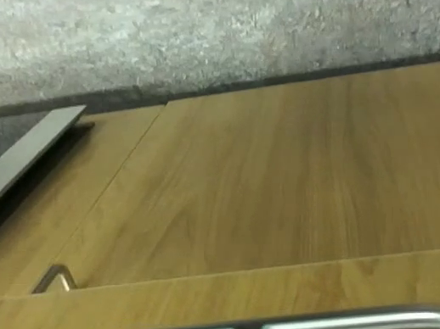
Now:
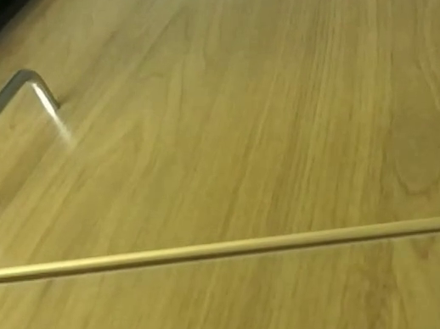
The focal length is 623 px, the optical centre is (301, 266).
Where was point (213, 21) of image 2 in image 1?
[211, 225]
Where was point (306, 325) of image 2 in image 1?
out of view
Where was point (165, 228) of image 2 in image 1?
out of view
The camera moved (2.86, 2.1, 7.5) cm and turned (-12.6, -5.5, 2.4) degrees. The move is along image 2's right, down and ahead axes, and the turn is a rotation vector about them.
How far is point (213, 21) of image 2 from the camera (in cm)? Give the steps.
In image 1: (211, 225)
Lens distortion: small
With the camera's turn undone = (211, 225) rotated by (12.6, 5.5, -2.4) degrees = (265, 87)
Parallax in y = 87 - 21 = 66 px
Pixels from centre = 87 - 266 = -179 px
Depth = (focal length · move down - pixels from centre · move ahead) / parallax = (623 · 2.1 - (-179) · 7.5) / 66 = (1308.3 - (-1342.5)) / 66 = 2650.8 / 66 = 40.2 cm
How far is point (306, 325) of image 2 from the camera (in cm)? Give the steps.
In image 1: out of view, so can't triangulate
Estimated depth ≈ 20.8 cm
